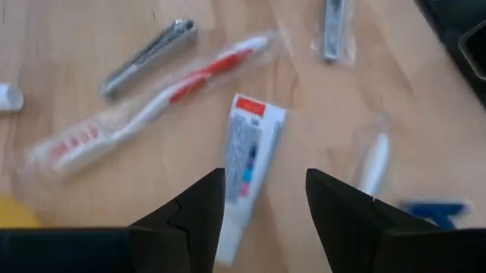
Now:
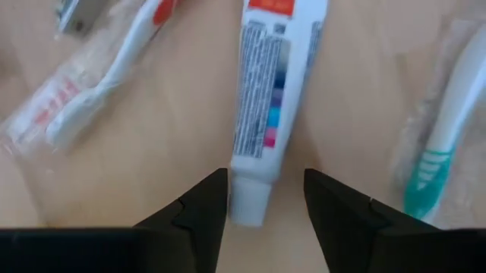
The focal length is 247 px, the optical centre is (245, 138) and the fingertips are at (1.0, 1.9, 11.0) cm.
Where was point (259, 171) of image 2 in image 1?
[235, 211]
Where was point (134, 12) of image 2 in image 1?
[157, 93]
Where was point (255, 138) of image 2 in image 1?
[233, 188]
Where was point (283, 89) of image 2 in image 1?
[255, 158]
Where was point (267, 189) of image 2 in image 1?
[239, 232]
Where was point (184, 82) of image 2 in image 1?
[180, 143]
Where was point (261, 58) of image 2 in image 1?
[241, 138]
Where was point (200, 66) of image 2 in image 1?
[194, 135]
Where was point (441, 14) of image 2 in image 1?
[352, 128]
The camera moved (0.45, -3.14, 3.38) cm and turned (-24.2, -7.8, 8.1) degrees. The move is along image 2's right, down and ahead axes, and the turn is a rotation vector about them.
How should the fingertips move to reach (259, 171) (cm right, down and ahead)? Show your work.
Same point in image 1: (235, 211)
Lens distortion: small
With the camera's turn undone = (235, 211) rotated by (24.2, 7.8, -8.1) degrees = (272, 103)
Shift in y = 103 - 171 = -68 px
Pixels from centre = 103 - 138 = -35 px
Depth = (focal length * move down - pixels from centre * move ahead) / shift = (247 * (-3.14) - (-35) * 3.38) / (-68) = (-775.58 - (-118.3)) / (-68) = -657.28 / (-68) = 9.7 cm
Right of the camera = (x - centre x) * depth / focal length = (259 - 245) * 9.7 / 247 = 0.5 cm
Down from the camera = (y - centre y) * depth / focal length = (171 - 138) * 9.7 / 247 = 1.3 cm
From the fingertips = (right, down, depth) - fingertips = (0.5, 1.3, 9.7) - (1.0, 1.9, 11.0) = (-0.5, -0.6, -1.3) cm
Between the fingers? maybe
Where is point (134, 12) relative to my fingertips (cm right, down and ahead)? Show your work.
Same point in image 1: (157, 93)
Lens distortion: small
With the camera's turn undone = (157, 93) rotated by (24.2, 7.8, -8.1) degrees = (168, -13)
Shift in x = 168 - 134 = 34 px
Pixels from centre = 168 - 245 = -77 px
Depth = (focal length * move right - pixels from centre * move ahead) / shift = (247 * 0.45 - (-77) * 3.38) / 34 = (111.15 - (-260.26)) / 34 = 371.41 / 34 = 10.9 cm
Right of the camera = (x - centre x) * depth / focal length = (134 - 245) * 10.9 / 247 = -4.9 cm
Down from the camera = (y - centre y) * depth / focal length = (12 - 138) * 10.9 / 247 = -5.6 cm
From the fingertips = (right, down, depth) - fingertips = (-4.9, -5.6, 10.9) - (1.0, 1.9, 11.0) = (-5.9, -7.5, -0.1) cm
Between the fingers? no
